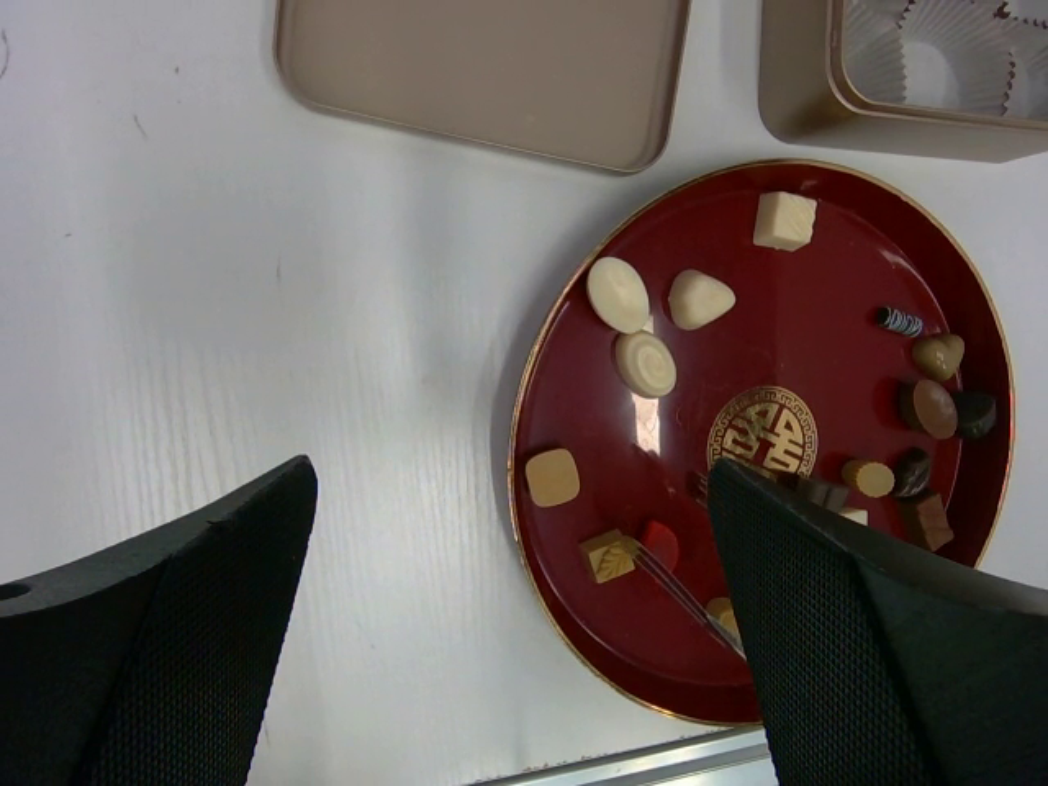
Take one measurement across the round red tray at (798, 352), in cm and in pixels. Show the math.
True span ≈ 29.2 cm
Edge pixels: (535, 585), (972, 267)
Span in pixels = √((972 − 535)² + (585 − 267)²) = 540 px
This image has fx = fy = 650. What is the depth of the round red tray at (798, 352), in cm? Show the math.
Distance from the camera = focal length × true span / span in pixels = 650 × 29.2 / 540 = 35.1 cm
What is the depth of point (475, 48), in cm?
29.8
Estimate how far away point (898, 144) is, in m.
0.341
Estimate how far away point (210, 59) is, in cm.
27.4
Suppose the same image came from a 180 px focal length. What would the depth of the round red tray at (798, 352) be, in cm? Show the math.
Distance from the camera = focal length × true span / span in pixels = 180 × 29.2 / 540 = 9.7 cm
